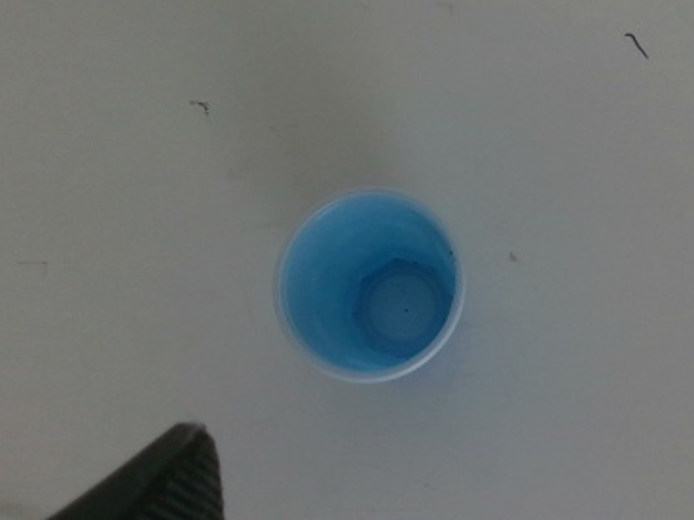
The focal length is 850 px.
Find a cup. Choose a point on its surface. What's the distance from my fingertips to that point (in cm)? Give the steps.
Where the fingertips would meet: pixel (474, 492), depth ≈ 11.9 cm
Cup: pixel (368, 287), depth ≈ 39.0 cm
Forward = object depth - fingertip depth = 39.0 - 11.9 = 27.1 cm
Right of the fingertips ≈ -3.1 cm
Down from the fingertips ≈ -2.0 cm
Straight-line distance = √(forward² + right² + down²) = √(27.1² + (-3.1)² + (-2.0)²) = 27.3 cm
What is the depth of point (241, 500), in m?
0.385
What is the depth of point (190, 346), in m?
0.403
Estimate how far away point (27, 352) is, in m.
0.416
